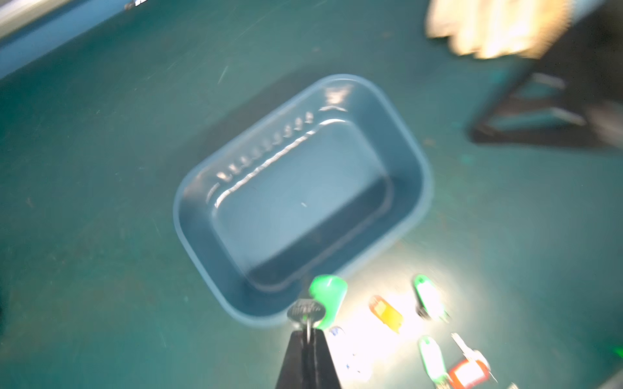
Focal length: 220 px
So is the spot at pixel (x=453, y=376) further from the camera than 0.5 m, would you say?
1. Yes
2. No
2.
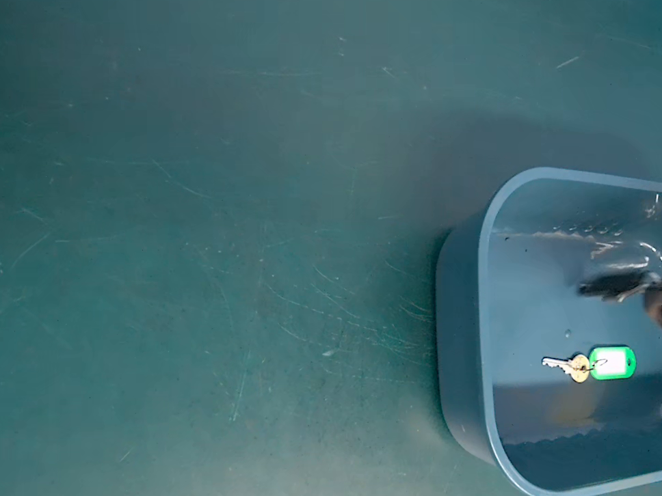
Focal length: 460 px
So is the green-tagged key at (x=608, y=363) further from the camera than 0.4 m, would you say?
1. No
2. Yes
1.
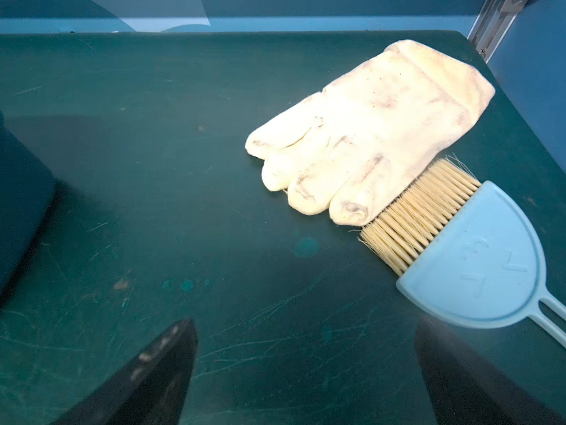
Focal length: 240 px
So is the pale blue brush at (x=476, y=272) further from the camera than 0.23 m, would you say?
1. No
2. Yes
1.
